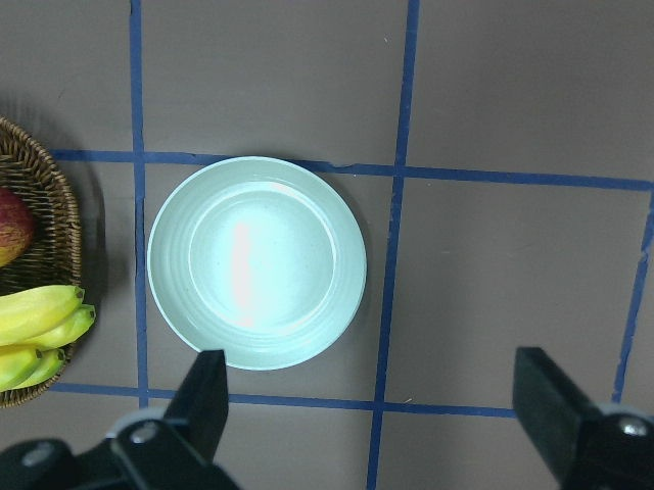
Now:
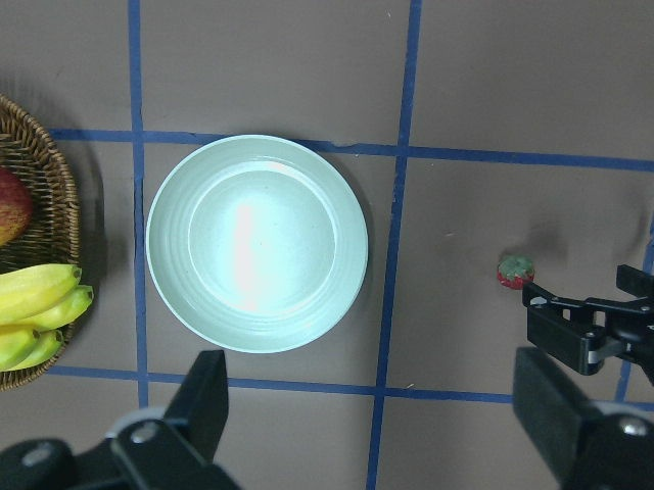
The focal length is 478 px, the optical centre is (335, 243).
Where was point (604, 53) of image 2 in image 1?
[596, 76]
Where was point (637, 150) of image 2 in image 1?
[628, 169]
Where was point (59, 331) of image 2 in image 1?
[61, 350]
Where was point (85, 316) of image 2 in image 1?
[86, 335]
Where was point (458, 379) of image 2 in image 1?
[455, 393]
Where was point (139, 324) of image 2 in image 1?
[140, 341]
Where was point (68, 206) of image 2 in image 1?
[70, 226]
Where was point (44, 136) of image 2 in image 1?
[47, 158]
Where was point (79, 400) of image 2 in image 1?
[80, 417]
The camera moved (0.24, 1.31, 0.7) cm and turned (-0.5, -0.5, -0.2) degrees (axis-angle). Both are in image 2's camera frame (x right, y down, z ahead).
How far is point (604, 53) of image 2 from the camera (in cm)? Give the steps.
Match in image 1: (596, 76)
Lens distortion: small
Corrected for the turn = (596, 76) rotated by (0.5, 0.5, 0.2) degrees = (603, 71)
Parallax in y = 71 − 53 = 18 px
Pixels from centre = 71 − 243 = -172 px
Depth = (focal length × move down − pixels from centre × move ahead) / parallax = (478 × 1.31 − (-172) × 0.7) / 18 = (626.18 − (-120.4)) / 18 = 746.58 / 18 = 41.5 cm
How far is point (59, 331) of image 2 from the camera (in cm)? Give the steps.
Match in image 1: (61, 350)
Lens distortion: small
Corrected for the turn = (61, 350) rotated by (0.5, 0.5, 0.2) degrees = (67, 344)
Parallax in y = 344 − 331 = 13 px
Pixels from centre = 344 − 243 = 101 px
Depth = (focal length × move down − pixels from centre × move ahead) / parallax = (478 × 1.31 − 101 × 0.7) / 13 = (626.18 − 70.7) / 13 = 555.48 / 13 = 42.7 cm
